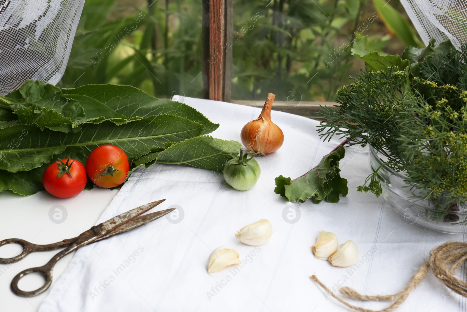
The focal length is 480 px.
Of the large green leaf at column 137, row 103 and the scissor handle ring at column 28, row 271, which one is farther from the camera?
=> The large green leaf
Of the garlic clove at column 255, row 233 and the spot at pixel column 59, row 64, which one is farther from the camera?
=> The spot at pixel column 59, row 64
Of the red tomato at column 65, row 178 and the spot at pixel column 353, row 153, which one is farther from the camera?
=> The spot at pixel column 353, row 153
Of the green tomato at column 242, row 175 and the spot at pixel column 310, row 44, which one is farther from the camera?
=> The spot at pixel column 310, row 44
How far does the camera sit from the spot at pixel column 158, row 54?
=> About 82.4 centimetres
Report the point-to-point distance between the scissor handle ring at column 28, row 271 and the large green leaf at column 137, row 103.
=> About 24.7 centimetres
